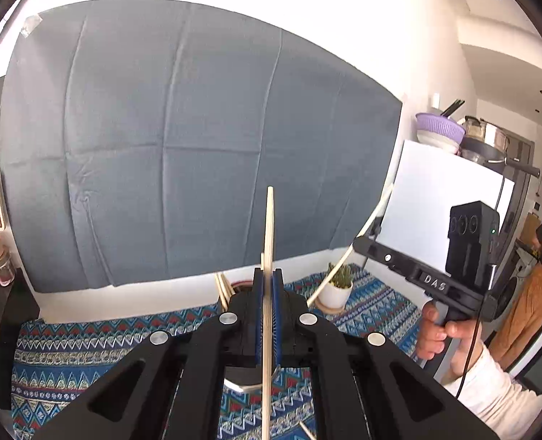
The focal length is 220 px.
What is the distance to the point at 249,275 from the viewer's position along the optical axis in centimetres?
58.2

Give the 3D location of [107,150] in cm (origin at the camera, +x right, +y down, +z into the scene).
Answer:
(-28.4, -12.2, 29.8)

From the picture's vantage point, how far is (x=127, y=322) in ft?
1.10

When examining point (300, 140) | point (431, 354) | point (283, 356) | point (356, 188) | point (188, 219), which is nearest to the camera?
point (283, 356)

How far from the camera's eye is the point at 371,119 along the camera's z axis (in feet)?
2.01

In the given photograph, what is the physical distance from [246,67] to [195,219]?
0.33 m

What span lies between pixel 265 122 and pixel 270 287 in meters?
0.41

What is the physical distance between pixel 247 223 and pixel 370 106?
0.53 meters

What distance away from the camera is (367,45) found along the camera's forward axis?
0.48 metres

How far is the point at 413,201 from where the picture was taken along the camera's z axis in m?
0.77

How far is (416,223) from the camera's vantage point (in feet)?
2.49

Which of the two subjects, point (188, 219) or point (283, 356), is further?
point (188, 219)

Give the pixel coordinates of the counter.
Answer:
[68,346]

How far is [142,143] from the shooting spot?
1.081ft

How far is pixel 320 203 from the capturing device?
63.8cm

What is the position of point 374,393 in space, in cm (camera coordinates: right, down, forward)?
(3.1, 5.2, 4.6)

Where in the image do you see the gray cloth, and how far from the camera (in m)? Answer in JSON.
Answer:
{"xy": [195, 148], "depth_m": 0.387}

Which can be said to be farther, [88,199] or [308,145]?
[308,145]

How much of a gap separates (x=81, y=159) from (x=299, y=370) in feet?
1.79
